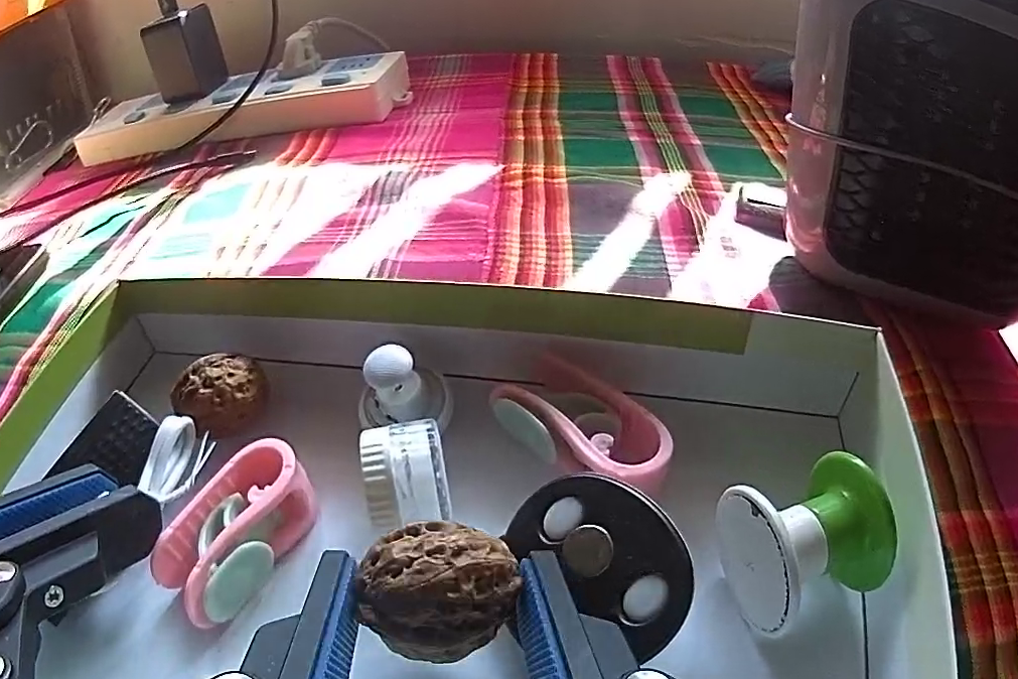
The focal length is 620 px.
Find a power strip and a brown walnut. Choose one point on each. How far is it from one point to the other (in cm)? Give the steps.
Power strip: pixel (253, 113), depth ≈ 35.3 cm
Brown walnut: pixel (441, 595), depth ≈ 10.5 cm
Offset in the image plane ≈ 25.3 cm
Depth offset = 35.3 - 10.5 = 24.8 cm
Distance = sqrt(offset in the image plane^2 + depth offset^2) = sqrt(25.3^2 + 24.8^2) = 35.4 cm
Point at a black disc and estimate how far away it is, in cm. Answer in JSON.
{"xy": [637, 544], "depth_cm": 11.7}
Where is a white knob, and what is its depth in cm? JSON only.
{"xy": [395, 383], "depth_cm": 15.1}
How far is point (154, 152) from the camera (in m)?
0.385
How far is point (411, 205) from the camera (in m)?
0.266
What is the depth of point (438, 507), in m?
0.138
